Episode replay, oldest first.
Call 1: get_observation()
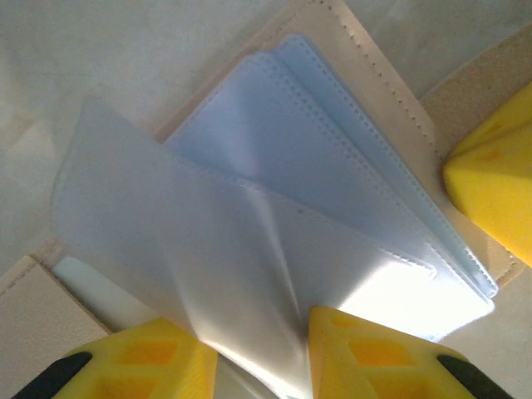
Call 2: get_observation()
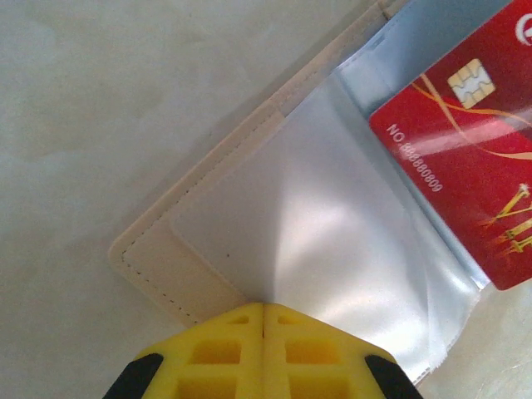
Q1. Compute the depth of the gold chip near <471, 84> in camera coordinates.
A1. 8.5 centimeters

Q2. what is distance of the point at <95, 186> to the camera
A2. 8.0 centimeters

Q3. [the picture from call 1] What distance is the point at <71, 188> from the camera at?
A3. 8.5 centimeters

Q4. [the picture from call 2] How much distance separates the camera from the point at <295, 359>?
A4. 7.3 centimeters

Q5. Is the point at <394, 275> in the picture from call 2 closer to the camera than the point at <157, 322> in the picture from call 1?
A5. no

